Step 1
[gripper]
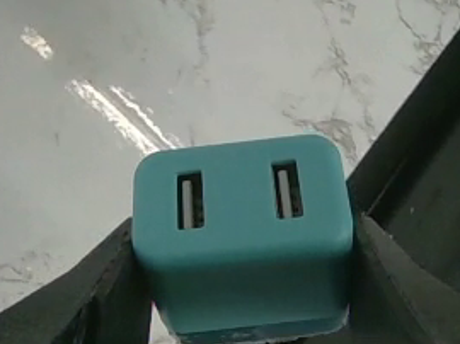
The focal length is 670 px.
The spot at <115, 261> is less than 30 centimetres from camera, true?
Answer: Yes.
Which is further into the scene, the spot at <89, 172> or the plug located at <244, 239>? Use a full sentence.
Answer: When the spot at <89, 172> and the plug located at <244, 239> are compared by camera distance, the farther is the spot at <89, 172>.
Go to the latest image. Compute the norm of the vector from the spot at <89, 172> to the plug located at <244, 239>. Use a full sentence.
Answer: The Euclidean distance from the spot at <89, 172> to the plug located at <244, 239> measures 18.1 centimetres.
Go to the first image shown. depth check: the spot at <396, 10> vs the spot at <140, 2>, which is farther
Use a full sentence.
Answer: Of the pair the spot at <396, 10> and the spot at <140, 2>, the one farther out is the spot at <396, 10>.
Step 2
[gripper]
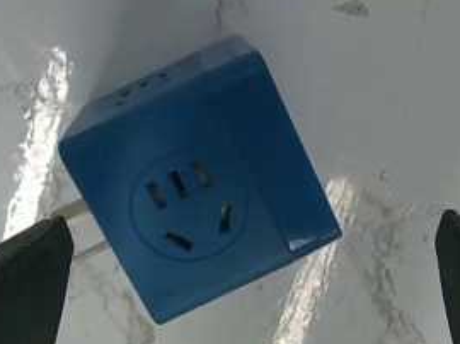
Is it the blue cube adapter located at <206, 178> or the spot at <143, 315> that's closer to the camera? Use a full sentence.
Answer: Of the spot at <143, 315> and the blue cube adapter located at <206, 178>, the one nearer the lens is the blue cube adapter located at <206, 178>.
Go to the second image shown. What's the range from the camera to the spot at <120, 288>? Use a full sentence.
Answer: The camera is separated from the spot at <120, 288> by 24.9 centimetres.
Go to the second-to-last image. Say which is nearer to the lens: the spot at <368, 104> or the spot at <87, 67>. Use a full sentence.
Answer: Of the spot at <368, 104> and the spot at <87, 67>, the camera is closer to the spot at <87, 67>.
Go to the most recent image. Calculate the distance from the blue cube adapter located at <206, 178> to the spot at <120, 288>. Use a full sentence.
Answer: Between the blue cube adapter located at <206, 178> and the spot at <120, 288>, the distance is 8.9 centimetres.
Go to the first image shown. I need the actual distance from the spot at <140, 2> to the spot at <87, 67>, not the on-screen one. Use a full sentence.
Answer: The vector from the spot at <140, 2> to the spot at <87, 67> has a length of 3.7 centimetres.
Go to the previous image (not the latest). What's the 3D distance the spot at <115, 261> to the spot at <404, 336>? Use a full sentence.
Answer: As the crow flies, the spot at <115, 261> to the spot at <404, 336> is 5.0 centimetres.
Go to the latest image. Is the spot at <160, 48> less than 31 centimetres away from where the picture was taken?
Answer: Yes.
